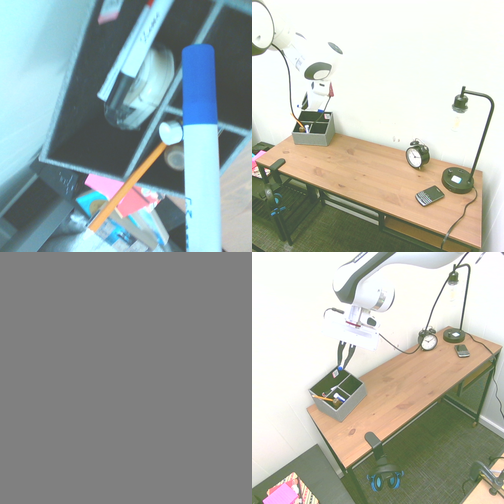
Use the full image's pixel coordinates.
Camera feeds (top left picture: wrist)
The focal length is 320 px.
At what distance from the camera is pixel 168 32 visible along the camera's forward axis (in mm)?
314

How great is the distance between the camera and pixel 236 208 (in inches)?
14.40

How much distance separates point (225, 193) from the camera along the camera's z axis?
0.362m

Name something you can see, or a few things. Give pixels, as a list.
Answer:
- tape roll (155, 79)
- marker (201, 173)
- orange pencil (125, 190)

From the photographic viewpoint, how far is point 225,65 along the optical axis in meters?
0.303

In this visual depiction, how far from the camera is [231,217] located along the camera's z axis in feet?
1.225

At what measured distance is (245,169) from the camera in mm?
340

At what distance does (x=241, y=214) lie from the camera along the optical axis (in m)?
0.367

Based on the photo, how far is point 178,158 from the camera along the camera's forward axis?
26.8cm
